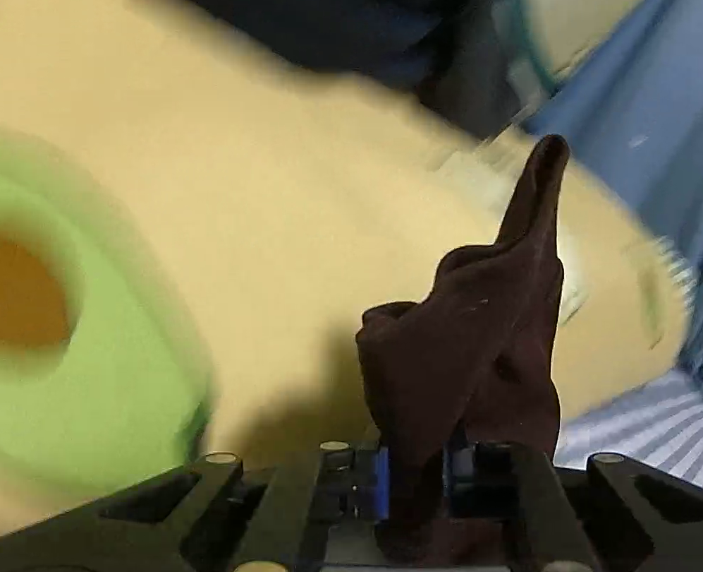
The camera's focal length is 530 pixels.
How far is the spot at pixel (634,59) from where the picture was taken?
[a] 30.2 centimetres [b] 123.8 centimetres [c] 61.2 centimetres
b
Out of the spot at pixel (72,353) and the spot at pixel (204,232), which is closer in?
[a] the spot at pixel (72,353) [b] the spot at pixel (204,232)
a
distance from camera to the spot at pixel (433,165)?
[a] 33.5 centimetres [b] 56.3 centimetres [c] 20.0 centimetres
a
distance camera the spot at pixel (135,130)
[a] 38.1 centimetres [b] 18.4 centimetres
b
Which one is less deep in the scene, the spot at pixel (650,116) or the spot at pixel (99,3)?
[a] the spot at pixel (650,116) [b] the spot at pixel (99,3)
b
